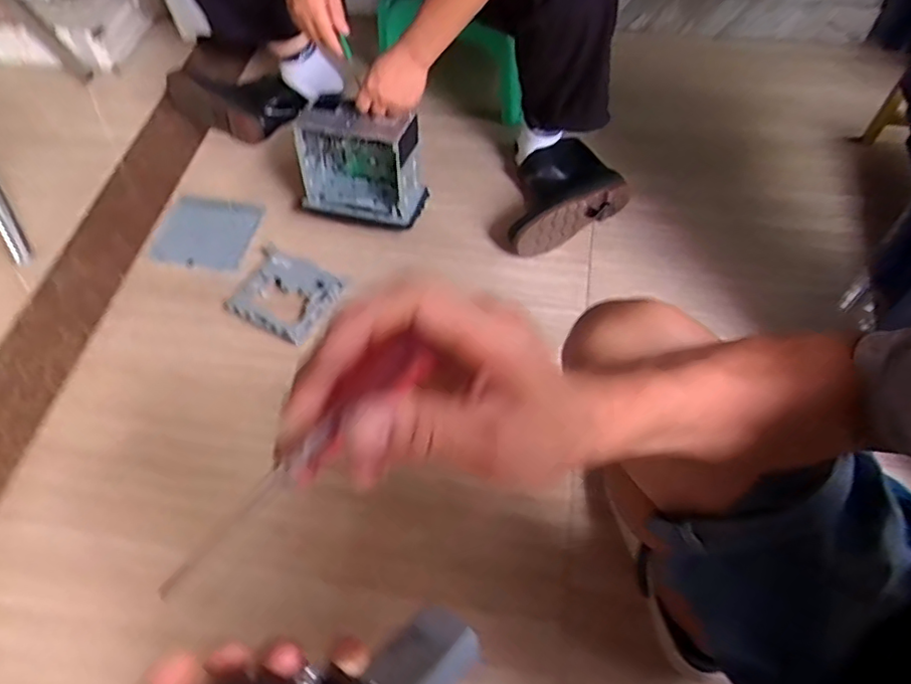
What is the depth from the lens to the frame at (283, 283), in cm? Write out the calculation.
Opposite edges: (249, 273), (326, 317)
Actual size across the line of sight: about 14.4 cm
Apparent size = sqrt((326 - 249)^2 + (317 - 273)^2) = 89 px
Focal length: about 610 px
Depth = focal length * actual size / apparent size = 610 * 14.4 / 89 = 98.7 cm
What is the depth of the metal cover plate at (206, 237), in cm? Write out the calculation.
Opposite edges: (159, 227), (251, 239)
Actual size across the line of sight: about 16.8 cm
Apparent size = sqrt((251 - 159)^2 + (239 - 227)^2) = 93 px
Depth = focal length * actual size / apparent size = 610 * 16.8 / 93 = 110.2 cm
